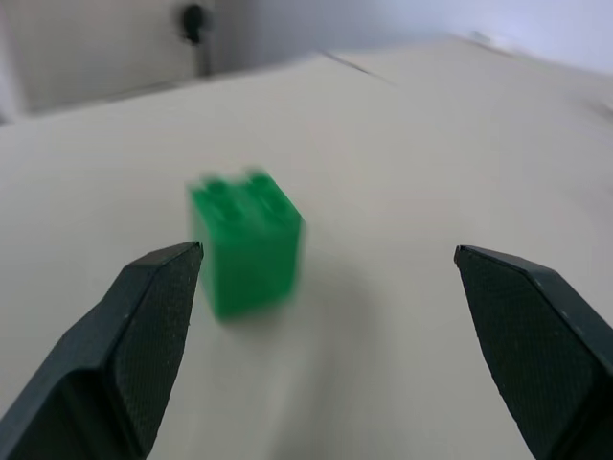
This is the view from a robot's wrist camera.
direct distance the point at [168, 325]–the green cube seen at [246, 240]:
0.053 metres
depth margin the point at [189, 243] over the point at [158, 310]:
0.027 metres
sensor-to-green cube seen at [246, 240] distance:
0.125 metres
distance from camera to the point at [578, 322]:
0.062 metres
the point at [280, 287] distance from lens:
0.146 metres
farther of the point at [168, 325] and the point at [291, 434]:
the point at [291, 434]
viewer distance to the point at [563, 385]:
0.062 metres
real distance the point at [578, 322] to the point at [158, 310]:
0.074 metres
